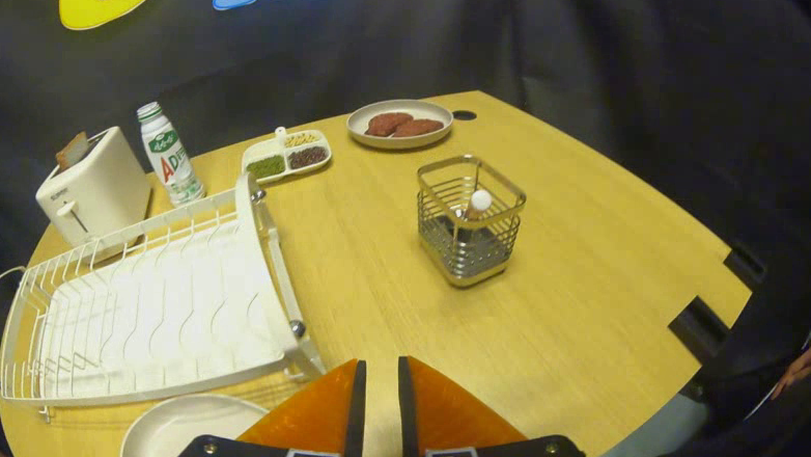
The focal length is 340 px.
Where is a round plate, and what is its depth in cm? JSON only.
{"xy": [421, 109], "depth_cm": 66.4}
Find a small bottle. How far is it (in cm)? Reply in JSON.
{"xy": [163, 145], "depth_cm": 38.8}
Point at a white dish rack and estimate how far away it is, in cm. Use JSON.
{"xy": [163, 322], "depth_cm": 29.9}
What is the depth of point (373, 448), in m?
0.208
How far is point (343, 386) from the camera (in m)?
0.113
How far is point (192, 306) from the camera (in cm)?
31.6
